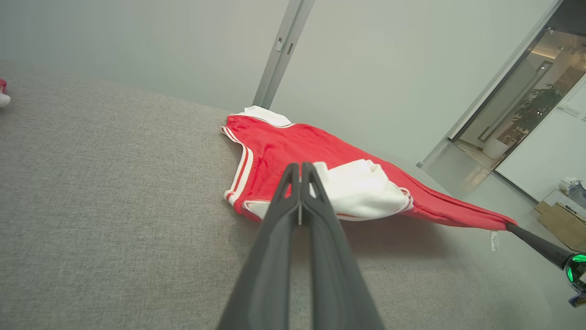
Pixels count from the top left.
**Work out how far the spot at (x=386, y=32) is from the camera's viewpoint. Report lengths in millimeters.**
About 762 mm.

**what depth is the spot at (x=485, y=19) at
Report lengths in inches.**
About 32.1 in.

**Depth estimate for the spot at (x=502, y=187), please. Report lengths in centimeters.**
About 302.4 cm.

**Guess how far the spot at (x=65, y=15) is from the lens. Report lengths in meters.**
About 0.496 m.

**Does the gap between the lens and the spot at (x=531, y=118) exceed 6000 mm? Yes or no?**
No.

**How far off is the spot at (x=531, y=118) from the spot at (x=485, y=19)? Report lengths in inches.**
About 158.8 in.

